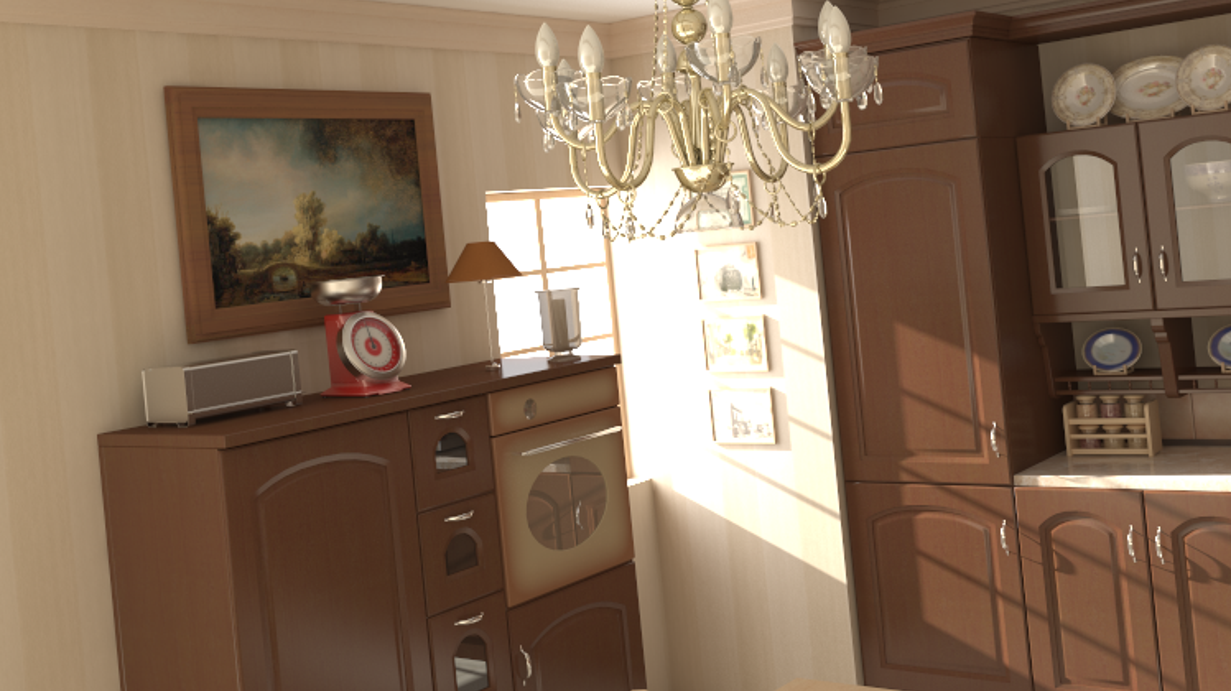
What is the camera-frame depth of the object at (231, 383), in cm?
376.5
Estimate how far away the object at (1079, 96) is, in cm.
483.8
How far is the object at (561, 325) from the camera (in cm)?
451.1
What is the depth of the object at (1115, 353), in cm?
488.4
